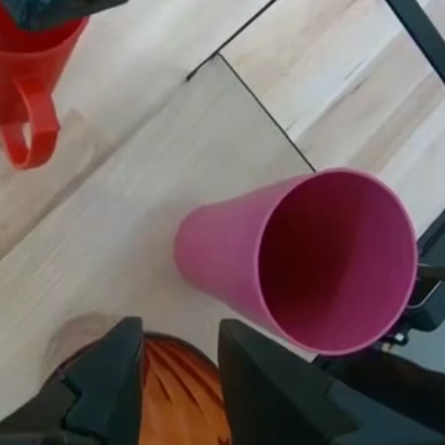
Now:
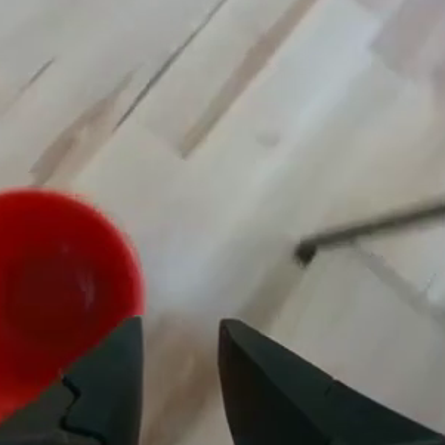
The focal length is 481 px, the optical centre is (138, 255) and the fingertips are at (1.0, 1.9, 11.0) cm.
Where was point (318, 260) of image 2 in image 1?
[195, 76]
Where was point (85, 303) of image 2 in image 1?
[10, 59]
